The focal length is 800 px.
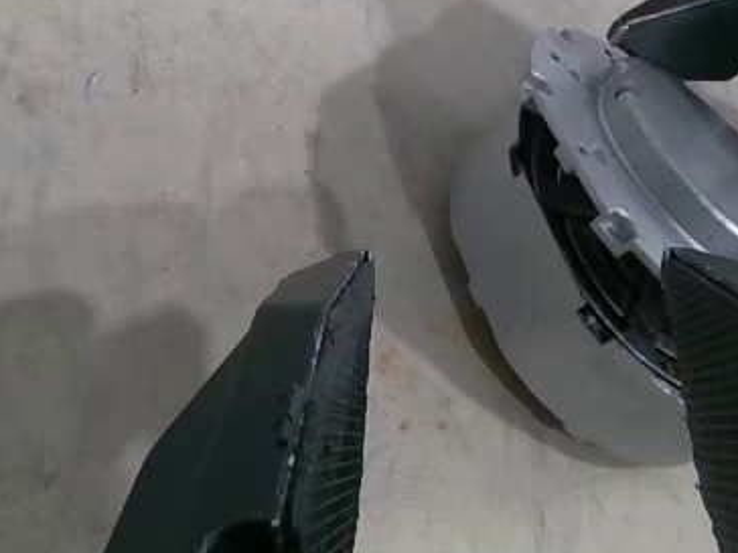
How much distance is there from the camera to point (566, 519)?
0.158 meters

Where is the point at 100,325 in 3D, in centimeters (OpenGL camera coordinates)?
(-4.0, -0.7, -12.6)

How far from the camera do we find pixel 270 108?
0.164 metres

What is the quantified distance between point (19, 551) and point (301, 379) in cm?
5.6

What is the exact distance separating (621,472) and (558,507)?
0.023 meters

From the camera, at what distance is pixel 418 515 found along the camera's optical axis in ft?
0.461

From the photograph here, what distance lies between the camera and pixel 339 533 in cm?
7.9

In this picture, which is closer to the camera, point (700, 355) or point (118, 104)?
point (700, 355)

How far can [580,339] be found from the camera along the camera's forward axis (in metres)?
0.142

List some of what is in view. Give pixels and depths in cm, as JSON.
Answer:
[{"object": "motor housing", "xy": [562, 235], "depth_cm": 13.8}]

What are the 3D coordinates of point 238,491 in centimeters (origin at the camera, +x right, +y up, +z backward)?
(-1.0, -1.7, -6.5)

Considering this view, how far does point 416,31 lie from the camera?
20.4 cm

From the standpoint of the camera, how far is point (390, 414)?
0.481 feet

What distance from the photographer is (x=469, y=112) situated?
7.96 inches

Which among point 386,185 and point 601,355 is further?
point 386,185

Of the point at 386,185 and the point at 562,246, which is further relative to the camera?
the point at 386,185

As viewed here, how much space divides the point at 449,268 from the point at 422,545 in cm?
5.8
